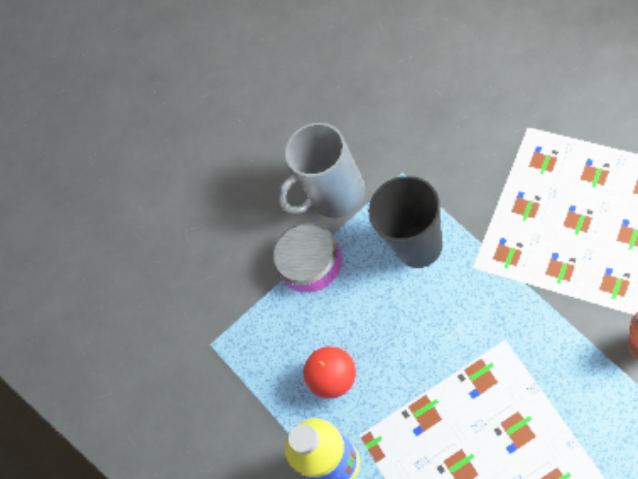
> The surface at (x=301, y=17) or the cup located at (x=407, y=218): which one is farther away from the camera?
surface at (x=301, y=17)
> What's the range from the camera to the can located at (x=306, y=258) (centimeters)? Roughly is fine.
121
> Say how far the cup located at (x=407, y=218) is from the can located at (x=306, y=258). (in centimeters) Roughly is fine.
14
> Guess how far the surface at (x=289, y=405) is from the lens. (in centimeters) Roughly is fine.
117
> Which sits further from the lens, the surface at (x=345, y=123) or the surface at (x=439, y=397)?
surface at (x=345, y=123)
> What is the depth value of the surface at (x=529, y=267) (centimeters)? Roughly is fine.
117
